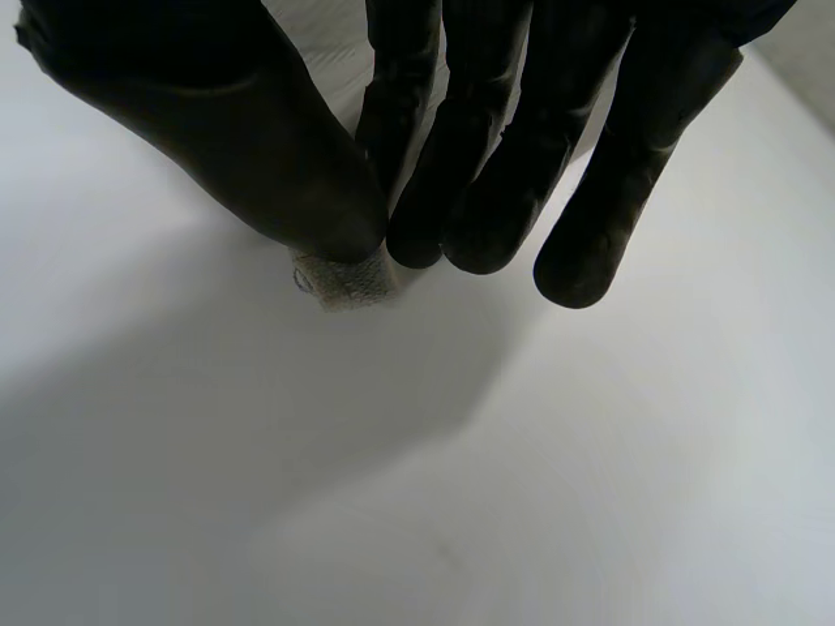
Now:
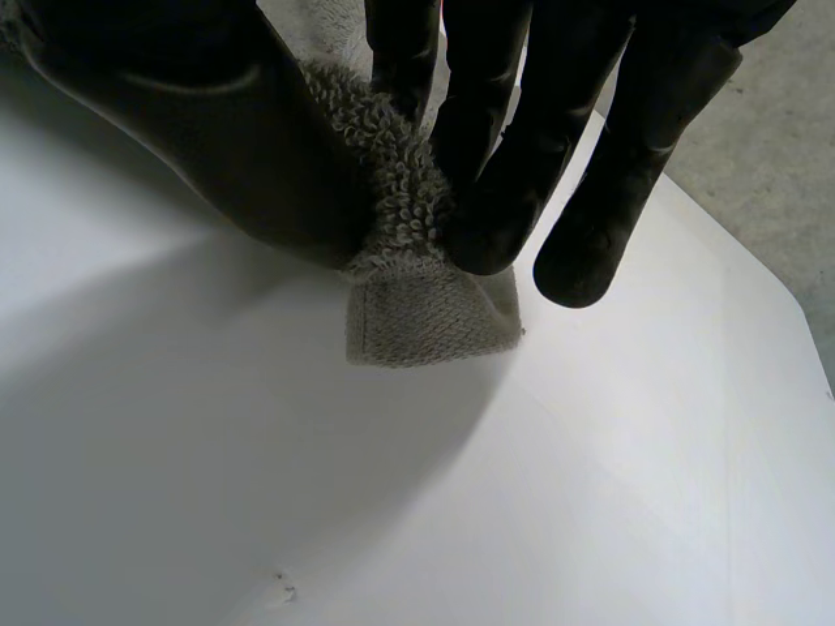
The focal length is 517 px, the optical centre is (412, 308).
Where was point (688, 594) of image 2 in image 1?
out of view
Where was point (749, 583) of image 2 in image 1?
out of view
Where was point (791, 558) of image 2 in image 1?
out of view
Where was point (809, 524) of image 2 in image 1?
out of view
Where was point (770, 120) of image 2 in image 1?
out of view
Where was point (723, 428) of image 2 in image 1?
out of view
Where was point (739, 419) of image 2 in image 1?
out of view
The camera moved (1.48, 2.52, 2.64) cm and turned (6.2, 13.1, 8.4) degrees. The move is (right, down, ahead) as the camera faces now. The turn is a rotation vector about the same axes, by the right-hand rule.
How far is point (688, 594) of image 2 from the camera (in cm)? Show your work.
Same point in image 1: out of view, so can't triangulate
Depth by eye: about 16.8 cm
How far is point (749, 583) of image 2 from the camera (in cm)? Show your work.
Same point in image 1: out of view, so can't triangulate
Depth by eye: about 19.0 cm
